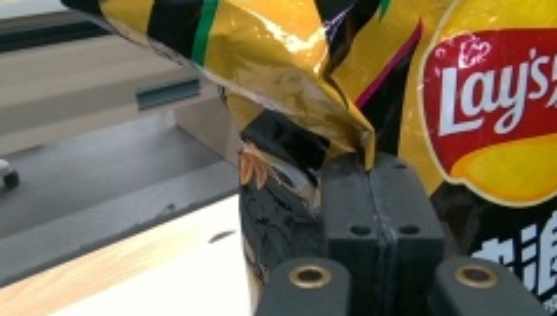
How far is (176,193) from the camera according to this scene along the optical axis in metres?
1.804

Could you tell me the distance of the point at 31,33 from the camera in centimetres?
102.3

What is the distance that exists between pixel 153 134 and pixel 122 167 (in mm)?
279

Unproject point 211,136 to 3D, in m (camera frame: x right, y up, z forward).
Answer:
(-0.260, 0.083, 2.040)

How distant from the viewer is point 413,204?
0.290 feet

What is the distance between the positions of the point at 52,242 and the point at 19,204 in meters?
0.275

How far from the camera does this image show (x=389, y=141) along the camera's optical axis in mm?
116

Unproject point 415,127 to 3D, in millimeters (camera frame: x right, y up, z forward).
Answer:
(32, 7, 115)

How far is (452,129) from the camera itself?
0.116 meters

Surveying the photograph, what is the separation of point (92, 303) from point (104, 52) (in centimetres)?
110.7

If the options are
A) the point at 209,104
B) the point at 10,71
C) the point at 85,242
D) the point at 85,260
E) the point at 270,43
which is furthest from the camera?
the point at 209,104

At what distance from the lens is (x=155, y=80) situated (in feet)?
5.166

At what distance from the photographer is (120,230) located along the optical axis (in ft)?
5.285

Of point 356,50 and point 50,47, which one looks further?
point 50,47

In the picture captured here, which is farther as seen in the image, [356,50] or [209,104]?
[209,104]

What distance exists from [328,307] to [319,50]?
0.052 meters

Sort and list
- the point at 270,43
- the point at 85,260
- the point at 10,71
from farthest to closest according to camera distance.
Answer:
1. the point at 10,71
2. the point at 85,260
3. the point at 270,43

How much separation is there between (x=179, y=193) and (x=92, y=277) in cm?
128.1

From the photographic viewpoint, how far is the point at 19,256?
1.519 m

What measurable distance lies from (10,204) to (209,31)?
1884 millimetres

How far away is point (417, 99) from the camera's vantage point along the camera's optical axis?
0.113m

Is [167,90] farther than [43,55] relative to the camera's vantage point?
Yes

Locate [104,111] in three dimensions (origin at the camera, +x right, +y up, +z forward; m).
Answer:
(-0.505, 0.136, 1.520)
